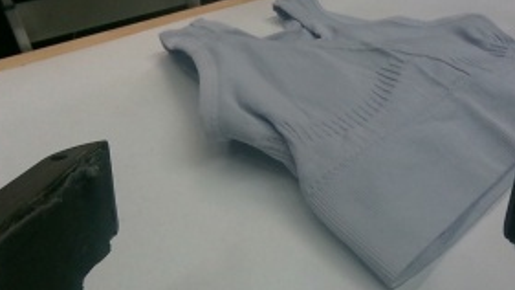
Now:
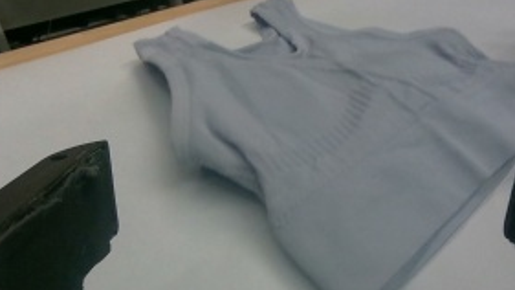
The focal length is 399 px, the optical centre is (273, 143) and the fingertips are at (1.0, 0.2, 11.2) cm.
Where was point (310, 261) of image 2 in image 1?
[345, 226]
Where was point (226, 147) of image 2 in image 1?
[256, 119]
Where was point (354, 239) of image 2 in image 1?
[390, 205]
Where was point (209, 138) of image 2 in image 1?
[239, 111]
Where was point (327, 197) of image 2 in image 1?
[360, 165]
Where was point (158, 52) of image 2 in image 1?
[184, 39]
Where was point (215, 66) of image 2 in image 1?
[242, 48]
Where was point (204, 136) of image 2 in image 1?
[233, 109]
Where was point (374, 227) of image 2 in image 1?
[410, 195]
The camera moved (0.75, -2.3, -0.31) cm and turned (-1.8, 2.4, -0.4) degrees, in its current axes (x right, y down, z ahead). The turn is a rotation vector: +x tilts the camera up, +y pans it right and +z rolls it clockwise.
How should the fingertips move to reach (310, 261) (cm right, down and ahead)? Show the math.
Match in image 1: (345, 226)
Lens distortion: small
Corrected for the turn = (345, 226) rotated by (1.8, -2.4, 0.4) degrees = (327, 213)
Shift in y = 213 - 261 = -48 px
Pixels from centre = 213 - 143 = 70 px
Depth = (focal length * move down - pixels from centre * move ahead) / shift = (399 * (-2.3) - 70 * (-0.31)) / (-48) = (-917.7 - (-21.7)) / (-48) = -896 / (-48) = 18.7 cm
Right of the camera = (x - centre x) * depth / focal length = (310 - 273) * 18.7 / 399 = 1.7 cm
Down from the camera = (y - centre y) * depth / focal length = (261 - 143) * 18.7 / 399 = 5.5 cm
From the fingertips = (right, down, depth) - fingertips = (1.7, 5.5, 18.7) - (1.0, 0.2, 11.2) = (0.7, 5.3, 7.5) cm
Would the fingertips close on that exact spot? no
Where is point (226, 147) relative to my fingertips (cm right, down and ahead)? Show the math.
Match in image 1: (256, 119)
Lens distortion: small
Corrected for the turn = (256, 119) rotated by (1.8, -2.4, 0.4) degrees = (239, 106)
Shift in y = 106 - 147 = -41 px
Pixels from centre = 106 - 143 = -37 px
Depth = (focal length * move down - pixels from centre * move ahead) / shift = (399 * (-2.3) - (-37) * (-0.31)) / (-41) = (-917.7 - 11.47) / (-41) = -929.17 / (-41) = 22.7 cm
Right of the camera = (x - centre x) * depth / focal length = (226 - 273) * 22.7 / 399 = -2.7 cm
Down from the camera = (y - centre y) * depth / focal length = (147 - 143) * 22.7 / 399 = 0.2 cm
From the fingertips = (right, down, depth) - fingertips = (-2.7, 0.2, 22.7) - (1.0, 0.2, 11.2) = (-3.7, 0.0, 11.5) cm
Would the fingertips close on that exact spot? no
